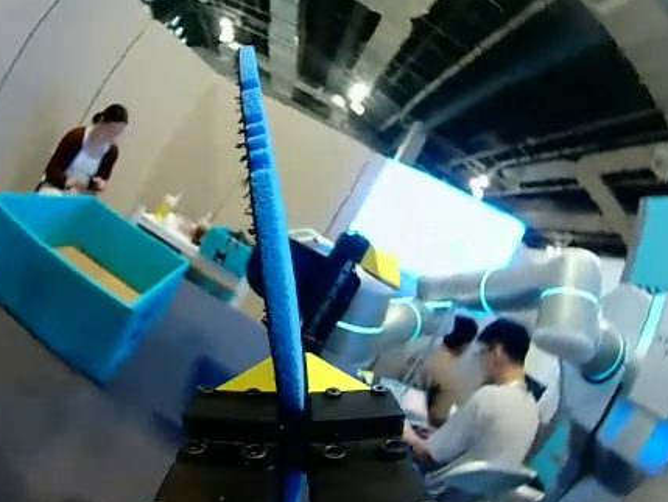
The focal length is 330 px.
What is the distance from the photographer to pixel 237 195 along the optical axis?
2409mm

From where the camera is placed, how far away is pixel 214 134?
2.40 meters

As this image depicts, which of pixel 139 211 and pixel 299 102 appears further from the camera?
pixel 299 102

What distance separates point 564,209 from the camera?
5054 millimetres

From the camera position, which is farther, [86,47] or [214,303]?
[86,47]

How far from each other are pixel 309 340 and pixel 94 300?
0.28 metres

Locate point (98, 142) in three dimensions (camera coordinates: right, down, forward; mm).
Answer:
(-1432, -653, 1565)

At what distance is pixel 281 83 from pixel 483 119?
3.98 meters

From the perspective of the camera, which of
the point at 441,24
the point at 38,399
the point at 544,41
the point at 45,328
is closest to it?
the point at 38,399

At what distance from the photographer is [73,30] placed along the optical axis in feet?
3.73

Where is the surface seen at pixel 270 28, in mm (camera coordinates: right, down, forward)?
(-1076, -4058, 4965)

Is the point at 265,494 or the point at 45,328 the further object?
the point at 45,328

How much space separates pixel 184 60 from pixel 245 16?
3945mm

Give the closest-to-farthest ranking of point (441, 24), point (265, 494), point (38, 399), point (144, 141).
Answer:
point (265, 494), point (38, 399), point (144, 141), point (441, 24)

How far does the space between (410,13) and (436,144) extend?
9.520 ft

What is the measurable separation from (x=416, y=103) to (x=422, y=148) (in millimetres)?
999

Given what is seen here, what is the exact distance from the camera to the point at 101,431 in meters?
0.28

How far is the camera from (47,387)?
0.27m

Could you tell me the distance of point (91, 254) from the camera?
0.64 m

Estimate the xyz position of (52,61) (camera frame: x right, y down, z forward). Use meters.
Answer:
(-1.617, -1.091, 1.139)

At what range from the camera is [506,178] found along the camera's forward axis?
5577 mm

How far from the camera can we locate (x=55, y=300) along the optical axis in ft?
1.04

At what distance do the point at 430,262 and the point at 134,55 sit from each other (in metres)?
2.49
